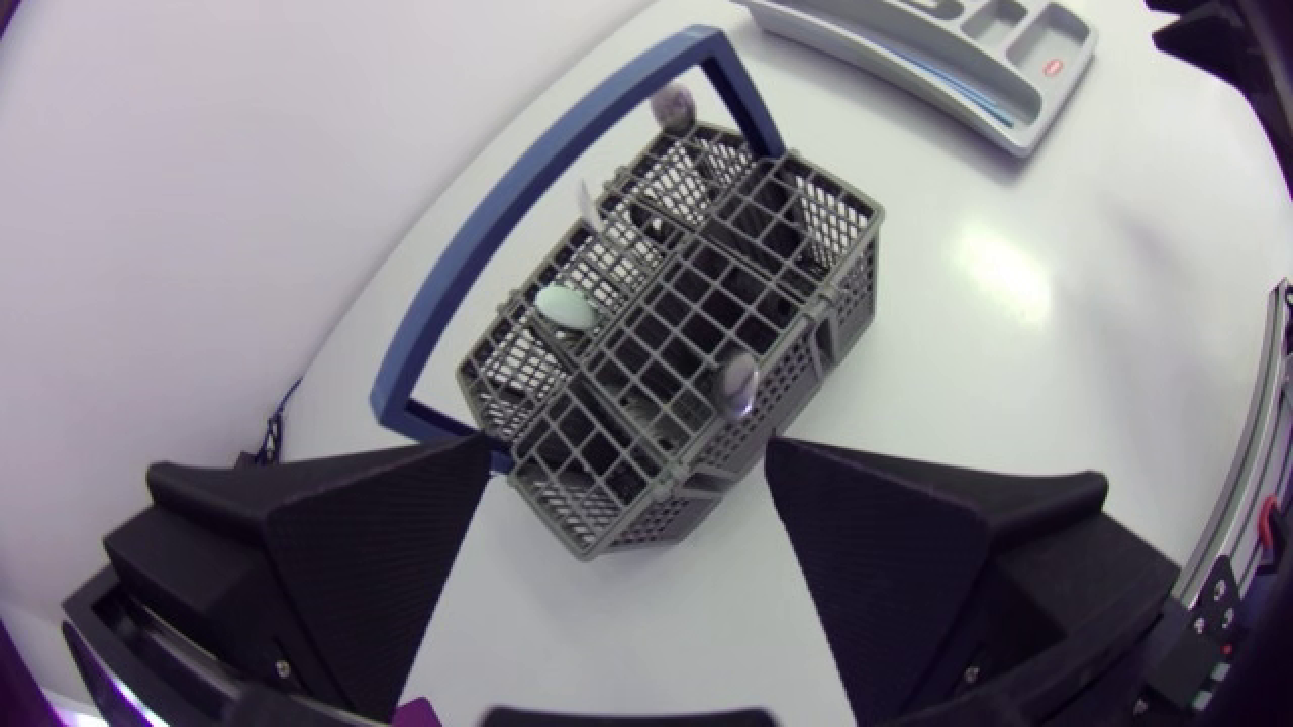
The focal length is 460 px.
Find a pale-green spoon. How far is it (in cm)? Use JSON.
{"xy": [566, 305], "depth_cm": 22.1}
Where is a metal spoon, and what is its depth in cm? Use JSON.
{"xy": [738, 384], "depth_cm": 16.7}
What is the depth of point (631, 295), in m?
0.229
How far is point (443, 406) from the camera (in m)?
0.440
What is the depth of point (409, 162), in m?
0.556
